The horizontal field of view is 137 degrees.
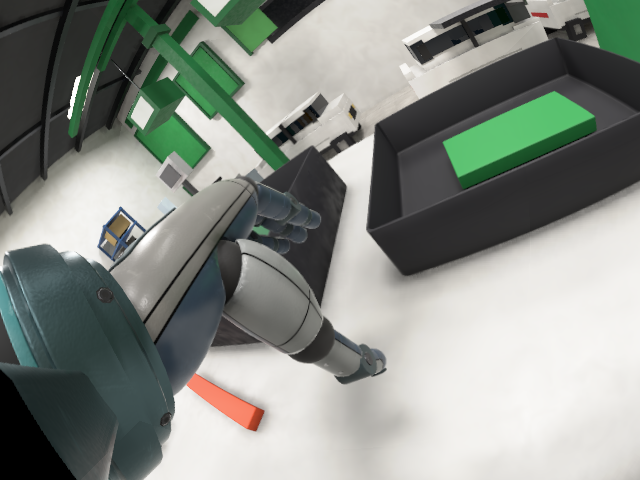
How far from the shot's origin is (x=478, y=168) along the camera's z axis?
12.09 inches

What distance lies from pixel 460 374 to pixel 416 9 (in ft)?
16.008

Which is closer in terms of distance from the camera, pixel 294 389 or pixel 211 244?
pixel 211 244

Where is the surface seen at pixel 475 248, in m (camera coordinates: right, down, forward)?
(0.174, 0.010, 0.265)

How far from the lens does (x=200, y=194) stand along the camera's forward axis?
0.096 meters

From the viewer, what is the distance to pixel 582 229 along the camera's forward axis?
183 mm

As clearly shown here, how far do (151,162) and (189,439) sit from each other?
7.438m

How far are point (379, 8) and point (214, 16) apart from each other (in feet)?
9.149

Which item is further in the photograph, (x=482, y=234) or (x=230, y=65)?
(x=230, y=65)

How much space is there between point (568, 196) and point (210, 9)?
3.013 m

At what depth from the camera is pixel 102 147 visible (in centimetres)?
483.1

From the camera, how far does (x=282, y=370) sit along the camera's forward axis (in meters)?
0.352

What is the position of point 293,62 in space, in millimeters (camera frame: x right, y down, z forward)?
(-471, -3157, 4018)

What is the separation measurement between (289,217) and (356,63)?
4.795m

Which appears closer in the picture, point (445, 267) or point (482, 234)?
point (482, 234)

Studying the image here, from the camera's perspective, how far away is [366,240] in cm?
43.2

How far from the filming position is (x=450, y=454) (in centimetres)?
15.1

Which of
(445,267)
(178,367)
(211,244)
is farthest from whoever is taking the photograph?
(445,267)

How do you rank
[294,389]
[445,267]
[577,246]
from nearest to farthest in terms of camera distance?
1. [577,246]
2. [445,267]
3. [294,389]

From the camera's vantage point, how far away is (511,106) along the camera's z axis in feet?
1.247

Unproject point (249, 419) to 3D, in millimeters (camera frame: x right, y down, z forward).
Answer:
(-95, 242, 295)

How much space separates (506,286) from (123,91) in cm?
690.9

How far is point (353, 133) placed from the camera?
10.444 ft
